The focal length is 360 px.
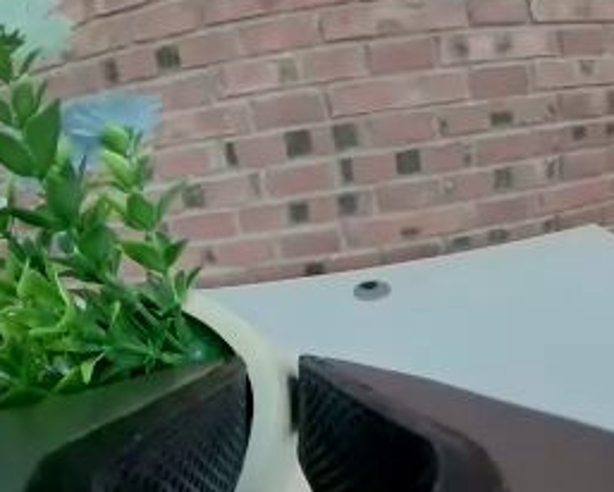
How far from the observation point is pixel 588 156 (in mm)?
591

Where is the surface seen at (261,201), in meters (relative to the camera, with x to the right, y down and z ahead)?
(-0.077, -0.074, 0.602)

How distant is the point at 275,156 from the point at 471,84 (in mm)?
348

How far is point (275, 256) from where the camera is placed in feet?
2.125

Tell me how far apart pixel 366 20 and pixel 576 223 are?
1.884ft

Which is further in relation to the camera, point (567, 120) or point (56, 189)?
point (567, 120)

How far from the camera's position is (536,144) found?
1.896 ft

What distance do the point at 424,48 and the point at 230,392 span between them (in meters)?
0.573

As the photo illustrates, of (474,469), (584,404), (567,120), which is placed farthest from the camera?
(567,120)

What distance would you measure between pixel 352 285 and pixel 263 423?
495 mm

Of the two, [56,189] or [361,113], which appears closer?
[56,189]

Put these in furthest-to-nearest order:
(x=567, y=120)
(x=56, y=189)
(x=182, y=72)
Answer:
(x=567, y=120) → (x=182, y=72) → (x=56, y=189)

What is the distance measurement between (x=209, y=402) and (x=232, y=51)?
1.749ft

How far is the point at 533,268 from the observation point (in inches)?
21.70

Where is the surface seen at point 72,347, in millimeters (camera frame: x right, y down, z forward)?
(-77, 36, 107)

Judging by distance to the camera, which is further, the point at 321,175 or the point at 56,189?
the point at 321,175

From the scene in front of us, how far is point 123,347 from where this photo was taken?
111 millimetres

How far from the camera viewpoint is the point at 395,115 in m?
0.549

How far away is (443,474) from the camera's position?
0.060 m

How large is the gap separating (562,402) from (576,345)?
9.6 cm

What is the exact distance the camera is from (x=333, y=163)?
1.899 ft

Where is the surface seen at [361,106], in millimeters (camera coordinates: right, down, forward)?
(90, -220, 540)

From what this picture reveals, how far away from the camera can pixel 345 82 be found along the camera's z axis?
52.3 centimetres
